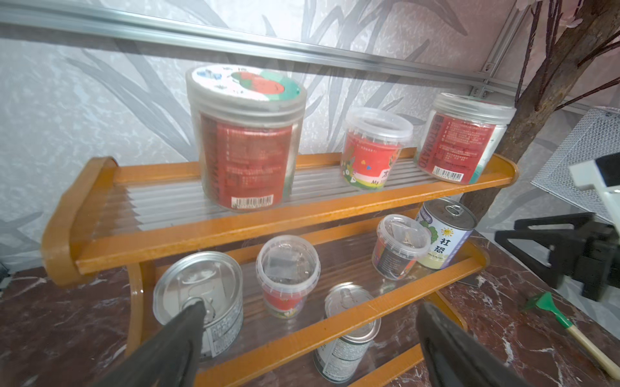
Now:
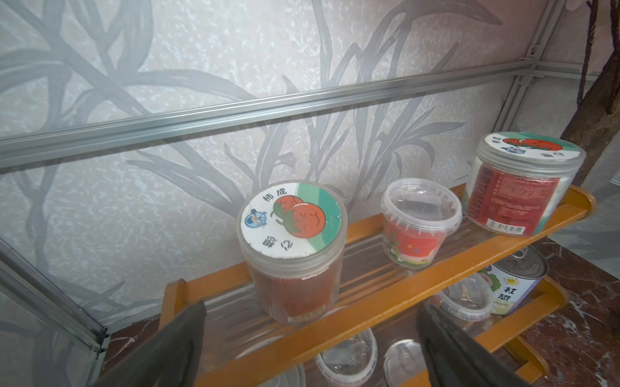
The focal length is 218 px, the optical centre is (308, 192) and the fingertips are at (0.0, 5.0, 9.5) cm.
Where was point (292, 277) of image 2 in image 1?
[240, 124]
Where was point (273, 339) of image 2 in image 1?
[212, 218]
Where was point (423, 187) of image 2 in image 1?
[382, 116]
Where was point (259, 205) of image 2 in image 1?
[216, 69]
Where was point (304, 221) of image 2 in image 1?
[262, 86]
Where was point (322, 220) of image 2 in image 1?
[281, 89]
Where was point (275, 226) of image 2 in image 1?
[230, 82]
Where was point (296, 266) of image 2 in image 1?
[247, 110]
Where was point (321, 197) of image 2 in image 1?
[283, 80]
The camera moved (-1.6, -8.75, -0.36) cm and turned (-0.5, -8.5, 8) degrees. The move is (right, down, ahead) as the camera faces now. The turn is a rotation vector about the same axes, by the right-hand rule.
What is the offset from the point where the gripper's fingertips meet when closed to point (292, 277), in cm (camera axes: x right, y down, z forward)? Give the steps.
Same point in image 1: (240, 124)
Lens distortion: small
Corrected for the turn = (240, 124) rotated by (0.5, 8.5, -8) degrees = (265, 132)
Parallax in y = 132 - 277 = -145 px
Pixels from centre = 132 - 192 = -60 px
Depth = (focal length · move down - pixels from centre · move ahead) / parallax = (218 · (-8.75) - (-60) · (-0.36)) / (-145) = (-1907.5 - 21.6) / (-145) = -1929.1 / (-145) = 13.3 cm
Right of the camera ≈ -1.0 cm
Down from the camera ≈ 4.9 cm
Offset = (right, down, depth) - fingertips = (-1.0, 4.9, 13.3) - (0.0, 5.0, 9.5) = (-1.0, -0.1, 3.8) cm
If I closed now, would that point be between the fingertips? no
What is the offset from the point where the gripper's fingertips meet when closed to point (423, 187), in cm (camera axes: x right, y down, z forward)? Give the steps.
Same point in image 1: (382, 116)
Lens distortion: small
Corrected for the turn = (382, 116) rotated by (0.5, 8.5, -8) degrees = (408, 97)
Parallax in y = 97 - 187 = -90 px
Pixels from centre = 97 - 192 = -95 px
Depth = (focal length · move down - pixels from centre · move ahead) / parallax = (218 · (-8.75) - (-95) · (-0.36)) / (-90) = (-1907.5 - 34.2) / (-90) = -1941.7 / (-90) = 21.6 cm
Right of the camera = (x - centre x) · depth / focal length = (423 - 308) · 21.6 / 218 = 11.4 cm
Down from the camera = (y - centre y) · depth / focal length = (187 - 192) · 21.6 / 218 = -0.5 cm
Offset = (right, down, depth) - fingertips = (11.4, -0.5, 21.6) - (0.0, 5.0, 9.5) = (11.4, -5.5, 12.1) cm
If I closed now, would that point be between the fingertips? no
